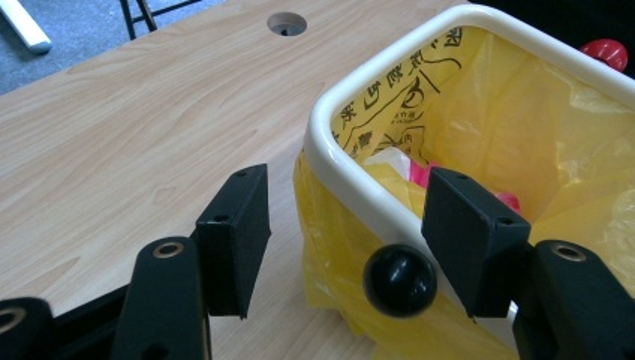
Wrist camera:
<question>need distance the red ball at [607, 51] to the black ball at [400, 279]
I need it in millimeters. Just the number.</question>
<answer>198</answer>
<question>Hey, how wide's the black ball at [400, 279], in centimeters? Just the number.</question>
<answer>2</answer>
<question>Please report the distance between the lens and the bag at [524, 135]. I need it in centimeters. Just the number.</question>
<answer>22</answer>
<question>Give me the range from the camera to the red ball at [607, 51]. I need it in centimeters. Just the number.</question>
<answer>18</answer>
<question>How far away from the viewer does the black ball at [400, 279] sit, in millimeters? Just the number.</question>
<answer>90</answer>
